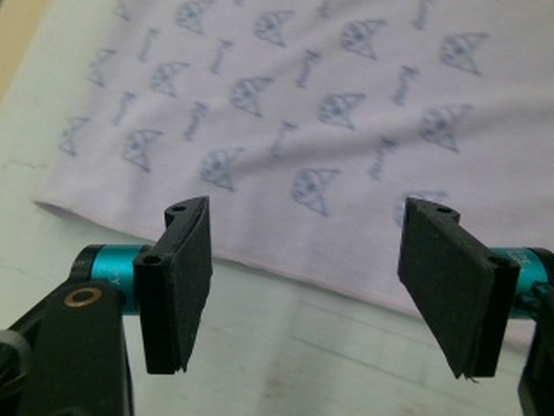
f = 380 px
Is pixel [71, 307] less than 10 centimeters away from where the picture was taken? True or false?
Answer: true
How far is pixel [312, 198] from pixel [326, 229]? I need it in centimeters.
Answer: 2.1
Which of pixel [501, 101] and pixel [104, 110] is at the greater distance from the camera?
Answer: pixel [104, 110]
